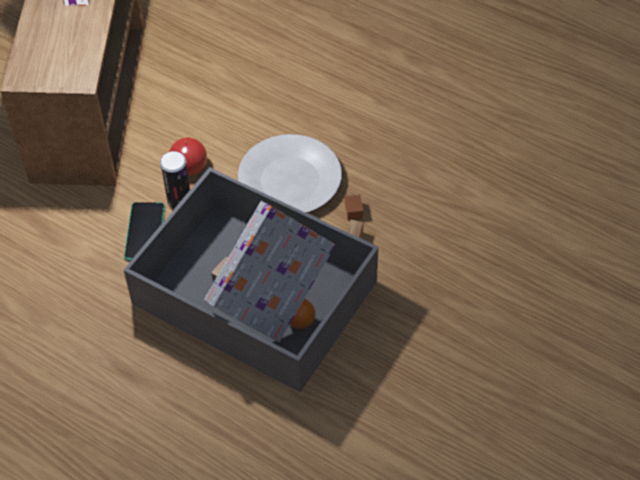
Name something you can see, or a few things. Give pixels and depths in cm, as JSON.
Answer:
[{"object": "box", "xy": [269, 272], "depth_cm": 235.1}, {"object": "block", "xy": [353, 207], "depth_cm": 260.8}]

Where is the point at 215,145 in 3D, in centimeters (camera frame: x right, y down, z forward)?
(-23.2, -21.0, 275.1)

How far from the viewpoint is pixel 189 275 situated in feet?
8.336

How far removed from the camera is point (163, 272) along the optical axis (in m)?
2.546

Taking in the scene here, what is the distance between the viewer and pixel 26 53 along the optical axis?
8.264 feet

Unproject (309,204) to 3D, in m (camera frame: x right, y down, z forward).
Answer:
(-0.022, -0.075, 2.632)

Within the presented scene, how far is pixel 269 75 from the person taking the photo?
2.875 meters

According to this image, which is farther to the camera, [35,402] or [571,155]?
[571,155]

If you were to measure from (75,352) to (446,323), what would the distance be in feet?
2.412

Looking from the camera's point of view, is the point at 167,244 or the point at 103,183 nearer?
the point at 167,244

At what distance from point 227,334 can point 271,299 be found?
10.7 cm

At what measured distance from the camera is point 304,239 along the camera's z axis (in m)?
2.365

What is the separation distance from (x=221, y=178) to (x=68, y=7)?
0.487 meters

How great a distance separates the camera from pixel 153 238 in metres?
2.452

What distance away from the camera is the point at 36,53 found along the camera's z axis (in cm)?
251.8

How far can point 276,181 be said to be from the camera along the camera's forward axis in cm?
268.3

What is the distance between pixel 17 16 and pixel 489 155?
1.193m

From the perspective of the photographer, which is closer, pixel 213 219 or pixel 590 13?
pixel 213 219
